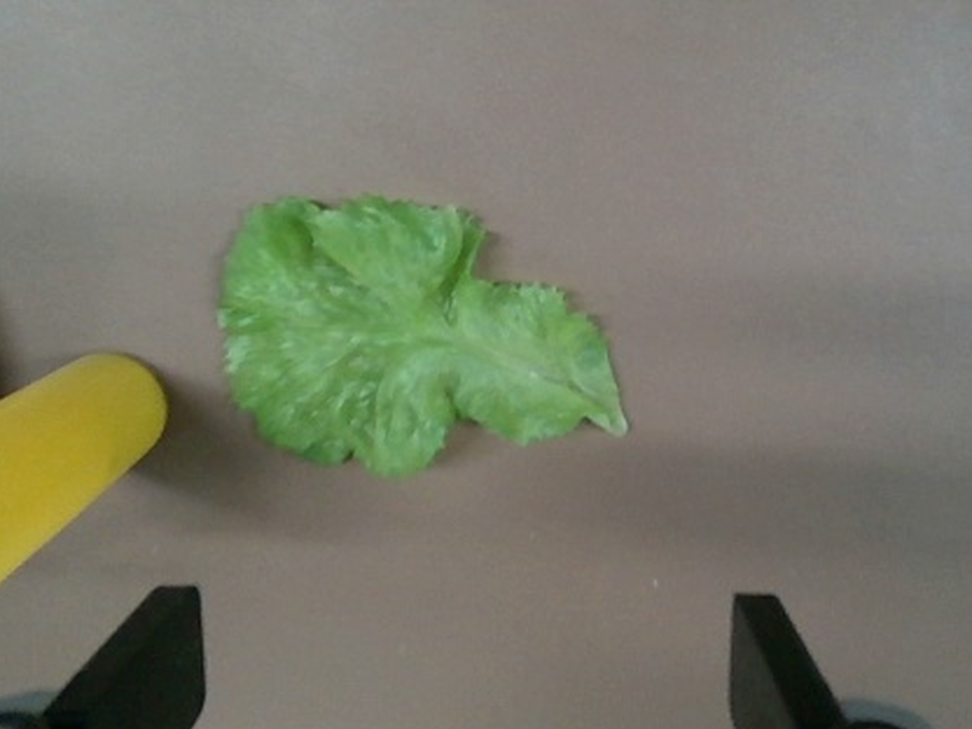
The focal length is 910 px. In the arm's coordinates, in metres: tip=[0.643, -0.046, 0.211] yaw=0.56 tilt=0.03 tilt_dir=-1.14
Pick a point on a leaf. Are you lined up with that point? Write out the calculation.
Leaf: at (407, 332)
Going straight down, the gripper lands at: (503, 364)
Offset right in the image ≈ -0.037 m
Offset up in the image ≈ 0.013 m
Image right, in the arm's axes = (cos(yaw), sin(yaw)) = (cos(0.56), sin(0.56)) = (0.847, 0.531)
Image up, in the arm's axes = (-sin(yaw), cos(yaw)) = (-0.531, 0.847)
Move = offset right · image right + offset up · image up = -0.037 · (0.847, 0.531) + 0.013 · (-0.531, 0.847) = (-0.038, -0.009) m
Target = tip + move = (0.643, -0.046) + (-0.038, -0.009) = (0.605, -0.055) m
Distance to move = √((-0.038)² + (-0.009)²) = 0.039 m
Lined up (within 0.02 m)? 0.039 ≥ 0.02, so no
